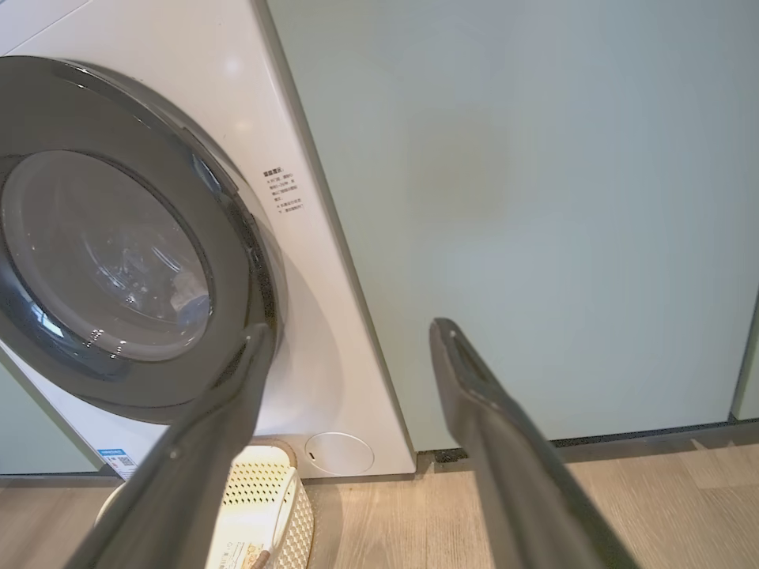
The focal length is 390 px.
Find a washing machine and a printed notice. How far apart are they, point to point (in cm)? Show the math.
Washing machine: at (81, 147), depth ~ 39.1 cm
Printed notice: at (281, 182), depth ~ 38.7 cm
Difference in the image plane ~ 21.3 cm
Depth difference = 39.1 - 38.7 = 0.4 cm
Straight-line distance = sqrt(difference in the image plane**2 + depth difference**2) = sqrt(21.3**2 + 0.4**2) = 21.3 cm
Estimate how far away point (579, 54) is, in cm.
30.1
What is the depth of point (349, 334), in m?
0.48
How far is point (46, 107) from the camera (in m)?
0.37
